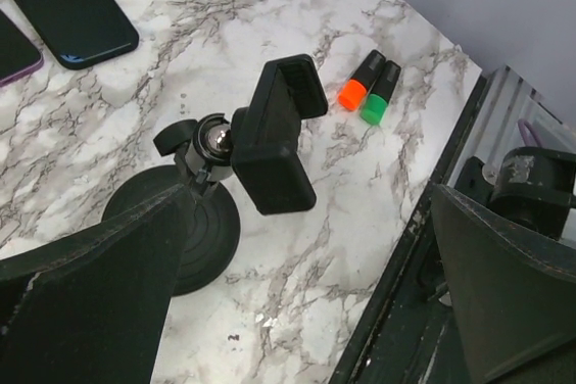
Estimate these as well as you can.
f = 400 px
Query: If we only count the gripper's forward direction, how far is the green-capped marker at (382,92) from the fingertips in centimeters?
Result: 29.0
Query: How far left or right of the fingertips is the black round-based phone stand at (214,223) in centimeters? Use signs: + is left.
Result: 9.4
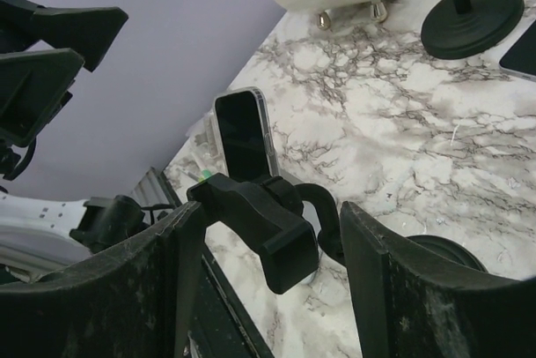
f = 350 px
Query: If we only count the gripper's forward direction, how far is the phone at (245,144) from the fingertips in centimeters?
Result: 16.2
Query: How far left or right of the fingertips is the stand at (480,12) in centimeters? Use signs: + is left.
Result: -23.2
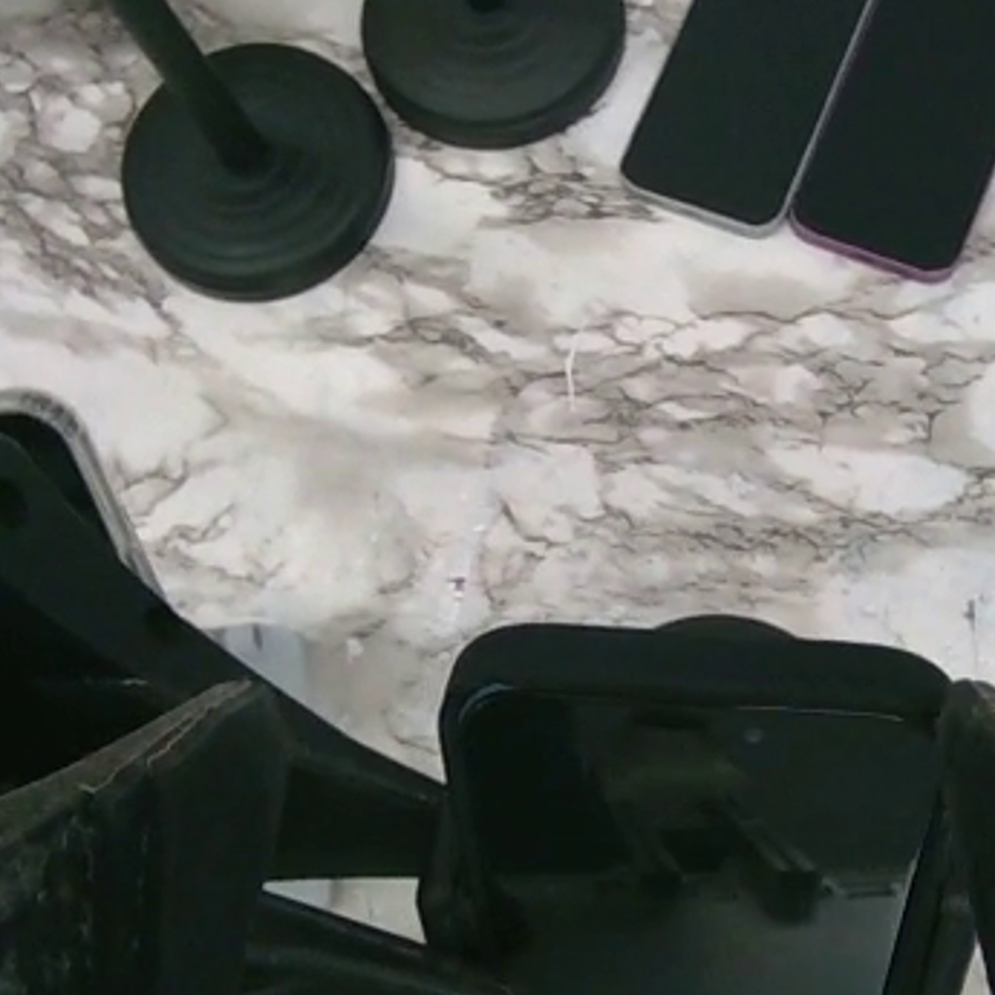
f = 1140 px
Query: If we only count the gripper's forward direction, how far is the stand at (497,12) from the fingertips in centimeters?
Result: 39.0
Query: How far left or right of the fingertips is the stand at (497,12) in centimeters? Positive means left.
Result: 5.4
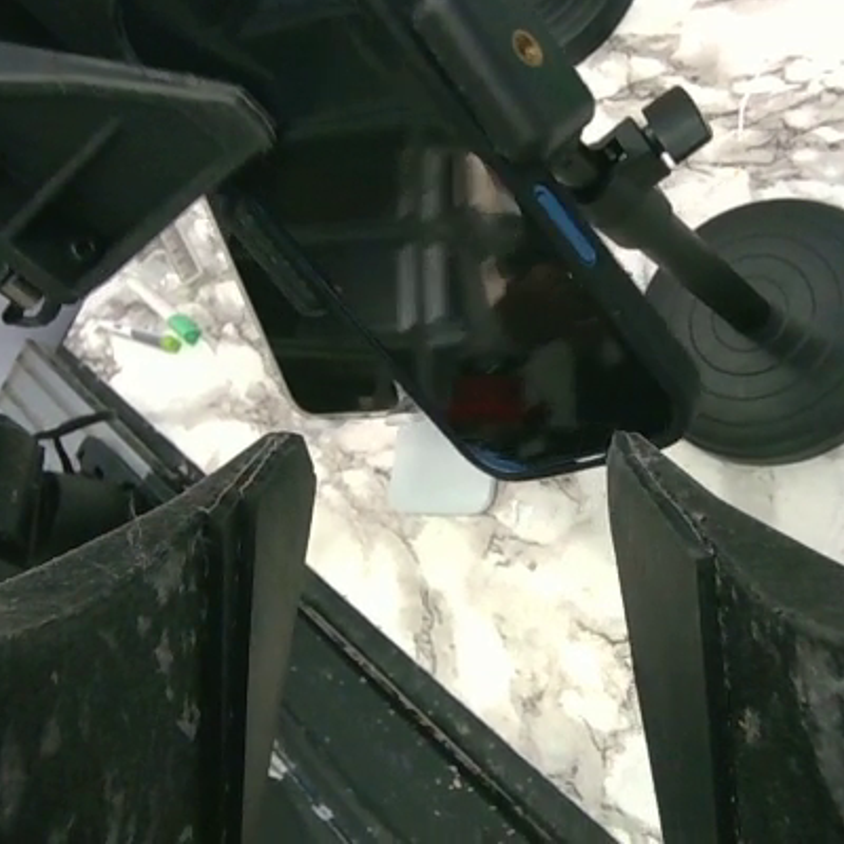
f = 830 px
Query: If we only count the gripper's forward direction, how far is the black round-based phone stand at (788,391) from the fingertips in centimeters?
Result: 10.8
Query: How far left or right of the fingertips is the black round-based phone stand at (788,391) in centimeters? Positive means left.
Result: -12.1
